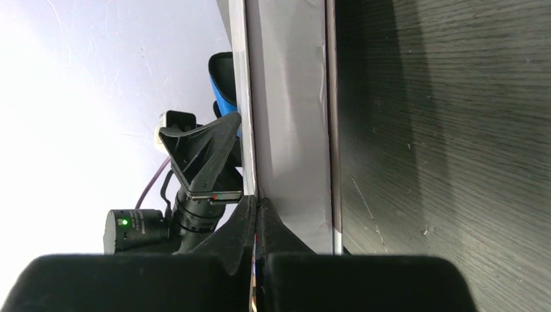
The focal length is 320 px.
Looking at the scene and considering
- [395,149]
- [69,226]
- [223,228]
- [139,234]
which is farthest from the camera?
[69,226]

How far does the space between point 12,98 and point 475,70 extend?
30.37 inches

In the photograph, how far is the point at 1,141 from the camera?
61.2cm

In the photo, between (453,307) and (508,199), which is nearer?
(453,307)

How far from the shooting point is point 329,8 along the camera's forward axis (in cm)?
13.1

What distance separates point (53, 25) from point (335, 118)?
685 millimetres

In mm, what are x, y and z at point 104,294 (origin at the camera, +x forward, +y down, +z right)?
(30, 14, -17)

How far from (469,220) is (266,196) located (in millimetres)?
101

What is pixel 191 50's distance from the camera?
67.9cm

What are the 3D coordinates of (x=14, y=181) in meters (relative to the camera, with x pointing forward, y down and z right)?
(0.637, 0.055, -0.558)

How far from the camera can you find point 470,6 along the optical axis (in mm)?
117

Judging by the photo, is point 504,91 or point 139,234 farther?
point 139,234

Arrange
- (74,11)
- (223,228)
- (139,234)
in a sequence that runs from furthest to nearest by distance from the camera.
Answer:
(74,11) → (139,234) → (223,228)

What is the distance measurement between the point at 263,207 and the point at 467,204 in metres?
0.10

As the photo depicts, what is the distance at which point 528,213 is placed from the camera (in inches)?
4.85

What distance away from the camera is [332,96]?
5.40 inches

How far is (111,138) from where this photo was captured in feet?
2.22

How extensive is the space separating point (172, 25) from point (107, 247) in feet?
1.64

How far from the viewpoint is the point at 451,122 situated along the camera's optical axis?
145 mm

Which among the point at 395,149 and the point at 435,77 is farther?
the point at 395,149

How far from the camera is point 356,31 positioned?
192mm

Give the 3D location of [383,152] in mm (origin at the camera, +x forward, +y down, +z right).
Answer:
(212, -3, 72)
